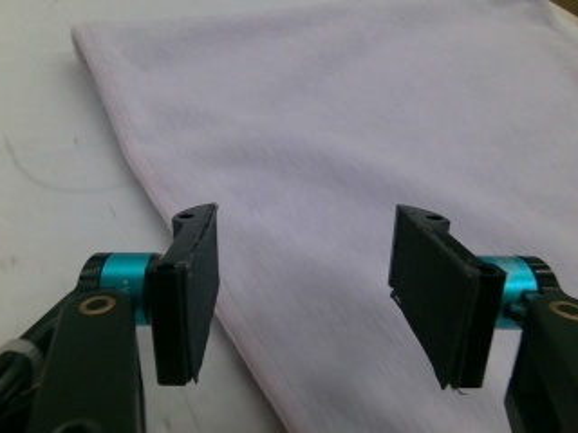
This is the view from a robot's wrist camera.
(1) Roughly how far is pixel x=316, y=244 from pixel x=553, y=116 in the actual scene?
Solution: 0.206 m.
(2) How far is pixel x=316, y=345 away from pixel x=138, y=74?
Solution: 0.149 m.
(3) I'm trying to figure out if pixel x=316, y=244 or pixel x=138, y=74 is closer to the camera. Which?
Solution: Pixel x=316, y=244.
